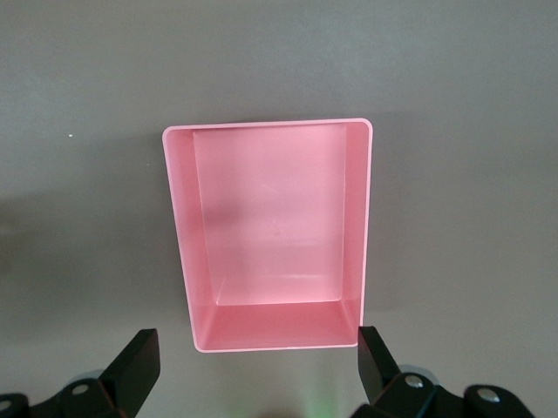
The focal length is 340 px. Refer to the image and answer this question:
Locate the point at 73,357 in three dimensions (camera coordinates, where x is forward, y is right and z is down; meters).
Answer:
(0.614, -0.381, 0.271)

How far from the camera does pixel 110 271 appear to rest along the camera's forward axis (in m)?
0.555

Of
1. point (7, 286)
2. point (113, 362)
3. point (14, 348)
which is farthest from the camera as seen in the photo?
point (14, 348)

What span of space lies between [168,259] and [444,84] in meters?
0.488

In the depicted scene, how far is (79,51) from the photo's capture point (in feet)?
1.459

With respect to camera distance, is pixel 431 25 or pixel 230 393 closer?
pixel 431 25

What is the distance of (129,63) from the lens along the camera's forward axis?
45.0 cm

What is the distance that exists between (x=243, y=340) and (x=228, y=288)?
9.7 cm

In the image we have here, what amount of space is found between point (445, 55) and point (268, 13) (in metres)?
0.242

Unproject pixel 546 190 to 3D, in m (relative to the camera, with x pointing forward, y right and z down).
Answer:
(0.514, 0.408, -0.031)

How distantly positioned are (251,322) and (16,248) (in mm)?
398

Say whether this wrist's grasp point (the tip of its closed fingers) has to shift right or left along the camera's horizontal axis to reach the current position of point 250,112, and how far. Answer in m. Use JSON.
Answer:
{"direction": "left", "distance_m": 0.032}

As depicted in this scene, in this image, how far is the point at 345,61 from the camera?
0.451 metres

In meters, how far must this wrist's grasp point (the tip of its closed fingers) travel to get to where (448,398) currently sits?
0.087

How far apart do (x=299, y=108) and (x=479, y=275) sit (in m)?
0.410

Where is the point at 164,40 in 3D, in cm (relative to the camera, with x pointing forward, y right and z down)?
(44.1, -15.4, -22.4)

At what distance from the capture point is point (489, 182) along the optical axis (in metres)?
0.510

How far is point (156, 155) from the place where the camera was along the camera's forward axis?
0.492m

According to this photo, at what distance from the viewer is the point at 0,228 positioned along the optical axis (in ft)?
1.731

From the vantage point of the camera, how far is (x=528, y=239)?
0.542 metres

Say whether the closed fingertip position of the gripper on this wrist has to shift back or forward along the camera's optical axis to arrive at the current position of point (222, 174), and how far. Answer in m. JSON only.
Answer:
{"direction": "forward", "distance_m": 0.339}

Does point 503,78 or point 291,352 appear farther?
point 291,352

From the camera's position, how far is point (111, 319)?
58.6cm

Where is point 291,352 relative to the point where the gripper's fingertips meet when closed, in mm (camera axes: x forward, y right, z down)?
(450, 30, 199)

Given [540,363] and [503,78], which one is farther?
[540,363]

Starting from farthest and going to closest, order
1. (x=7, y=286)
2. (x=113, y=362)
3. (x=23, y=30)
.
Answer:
(x=7, y=286)
(x=23, y=30)
(x=113, y=362)

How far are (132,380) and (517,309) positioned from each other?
0.670 m
